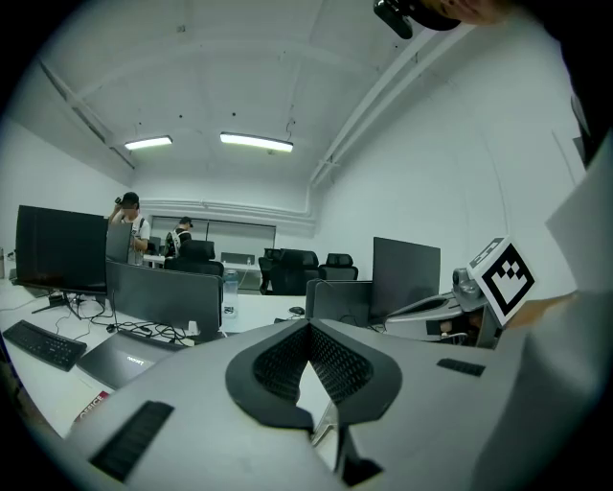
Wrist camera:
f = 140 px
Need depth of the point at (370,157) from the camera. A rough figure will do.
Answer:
1.8 m
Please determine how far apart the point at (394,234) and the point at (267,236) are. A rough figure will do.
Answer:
3.0 m
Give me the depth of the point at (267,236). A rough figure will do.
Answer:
3.7 m
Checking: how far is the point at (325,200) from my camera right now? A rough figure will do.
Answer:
3.3 m
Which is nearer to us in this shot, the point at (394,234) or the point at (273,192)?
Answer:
the point at (394,234)
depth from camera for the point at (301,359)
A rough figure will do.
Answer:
0.1 m
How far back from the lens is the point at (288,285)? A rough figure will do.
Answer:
1.3 m
